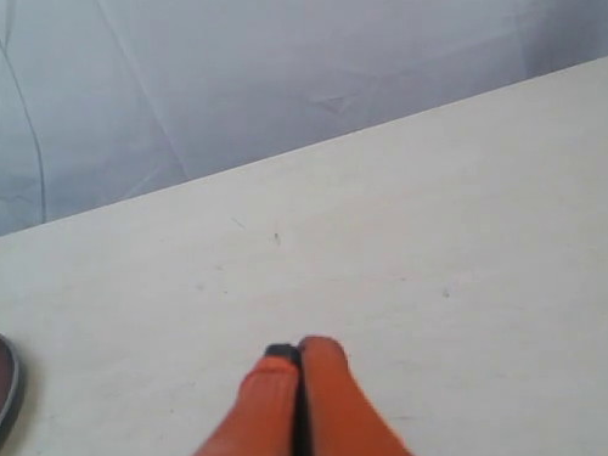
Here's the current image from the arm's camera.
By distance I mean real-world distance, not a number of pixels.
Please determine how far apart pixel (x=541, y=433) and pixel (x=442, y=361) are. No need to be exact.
7 cm

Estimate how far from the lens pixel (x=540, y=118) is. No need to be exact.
59 cm

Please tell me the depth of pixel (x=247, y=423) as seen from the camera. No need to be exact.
9 cm

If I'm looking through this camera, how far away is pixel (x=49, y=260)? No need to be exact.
66 cm

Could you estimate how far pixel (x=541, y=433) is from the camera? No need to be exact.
31 cm

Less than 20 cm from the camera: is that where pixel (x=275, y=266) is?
no

